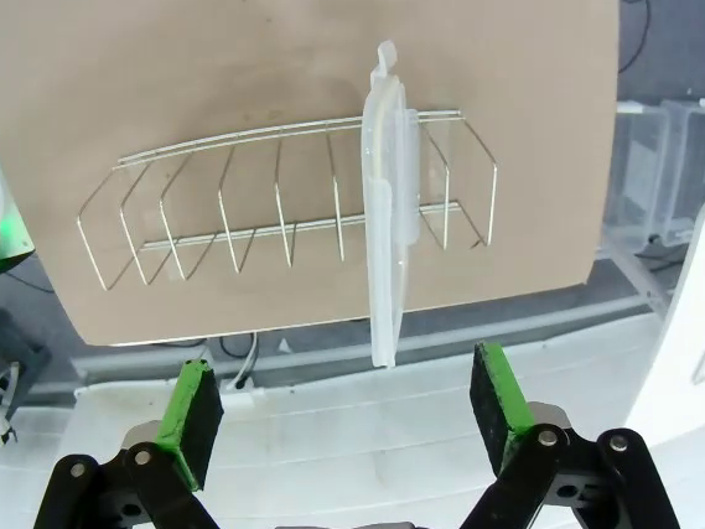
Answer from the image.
Can you see a rack? Return a boolean.
Answer: true
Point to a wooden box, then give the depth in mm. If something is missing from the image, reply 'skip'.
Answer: skip
